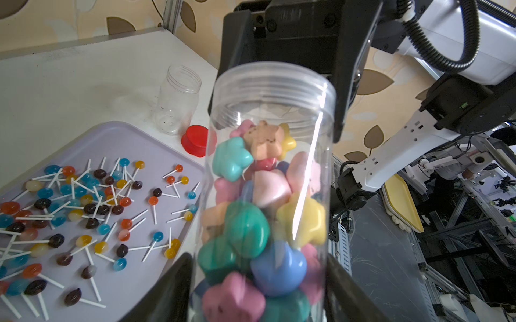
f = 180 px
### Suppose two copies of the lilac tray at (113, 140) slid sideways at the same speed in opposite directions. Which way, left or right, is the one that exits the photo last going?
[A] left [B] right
[B] right

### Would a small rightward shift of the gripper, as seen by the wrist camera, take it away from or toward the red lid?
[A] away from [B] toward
[A] away from

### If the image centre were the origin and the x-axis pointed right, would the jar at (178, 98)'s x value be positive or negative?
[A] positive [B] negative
[B] negative

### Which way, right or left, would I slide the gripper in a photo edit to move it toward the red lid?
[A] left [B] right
[A] left

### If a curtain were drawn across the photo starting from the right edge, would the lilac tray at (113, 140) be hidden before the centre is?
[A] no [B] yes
[A] no

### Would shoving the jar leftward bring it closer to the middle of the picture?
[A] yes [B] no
[B] no

